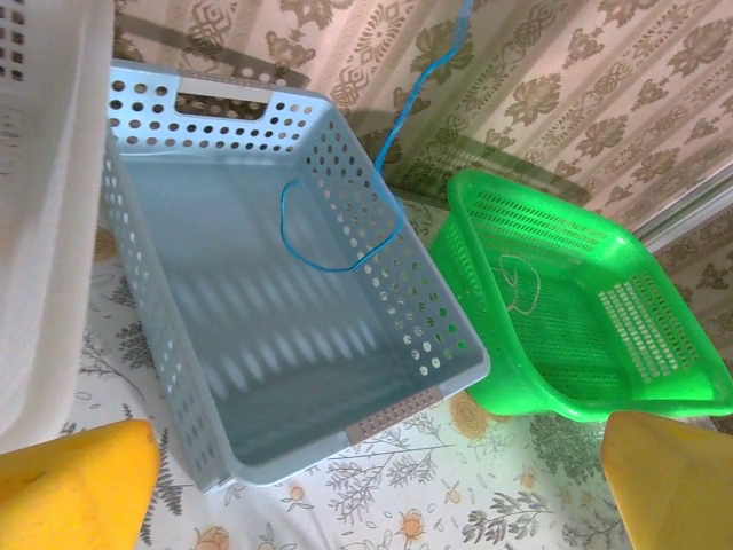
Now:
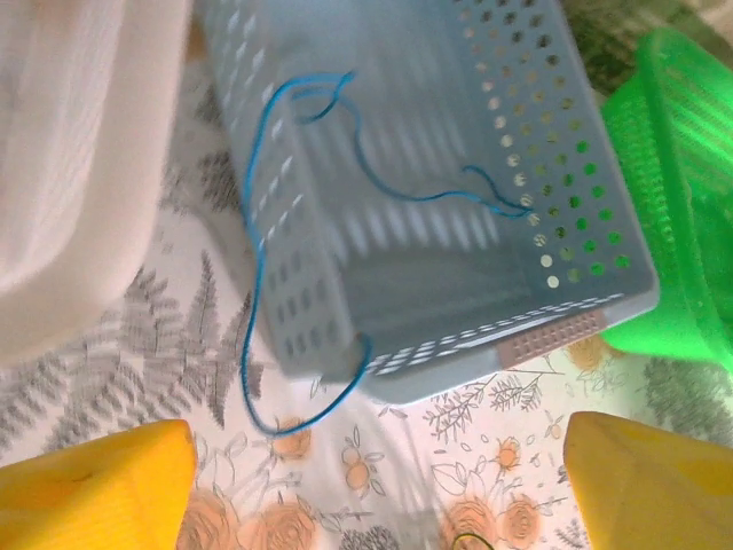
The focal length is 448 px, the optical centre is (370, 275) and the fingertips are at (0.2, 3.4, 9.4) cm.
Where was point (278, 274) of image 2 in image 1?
[183, 409]
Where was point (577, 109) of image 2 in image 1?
[406, 237]
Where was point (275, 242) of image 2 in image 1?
[177, 385]
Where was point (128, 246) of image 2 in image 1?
[60, 405]
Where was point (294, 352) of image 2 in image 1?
[202, 466]
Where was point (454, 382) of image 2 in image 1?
[312, 461]
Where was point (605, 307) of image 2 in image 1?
[439, 384]
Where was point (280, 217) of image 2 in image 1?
[177, 366]
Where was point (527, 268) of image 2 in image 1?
[404, 363]
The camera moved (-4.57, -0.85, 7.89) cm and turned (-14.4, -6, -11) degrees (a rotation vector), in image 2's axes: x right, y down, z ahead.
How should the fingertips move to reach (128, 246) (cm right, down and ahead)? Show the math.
Match in image 1: (60, 405)
Lens distortion: small, but the point shifts too little to triangulate reliably
Depth by eye ≈ 9.5 cm
Right of the camera = (x − centre x) × depth ÷ focal length = (128 − 370) × 9.5 ÷ 448 = -5.1 cm
Down from the camera = (y − centre y) × depth ÷ focal length = (246 − 275) × 9.5 ÷ 448 = -0.6 cm
From the fingertips = (right, down, depth) − fingertips = (-5.1, -0.6, 9.5) − (0.2, 3.4, 9.4) = (-5.3, -4.0, 0.1) cm
Would closing now pinch that exact spot? no
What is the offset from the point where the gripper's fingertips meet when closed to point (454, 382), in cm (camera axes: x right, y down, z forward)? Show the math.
Match in image 1: (312, 461)
Lens distortion: small
Corrected for the turn = (312, 461) rotated by (14.4, 6, 11) degrees = (340, 330)
Shift in x = 340 − 454 = -114 px
Pixels from centre = 340 − 370 = -30 px
Depth = (focal length × move right − pixels from centre × move ahead) ÷ shift = (448 × (-4.57) − (-30) × 7.89) ÷ (-114) = (-2047.36 − (-236.7)) ÷ (-114) = -1810.66 ÷ (-114) = 15.9 cm
Right of the camera = (x − centre x) × depth ÷ focal length = (454 − 370) × 15.9 ÷ 448 = 3.0 cm
Down from the camera = (y − centre y) × depth ÷ focal length = (382 − 275) × 15.9 ÷ 448 = 3.8 cm
From the fingertips = (right, down, depth) − fingertips = (3.0, 3.8, 15.9) − (0.2, 3.4, 9.4) = (2.8, 0.4, 6.5) cm
Would closing now pinch that exact spot? no
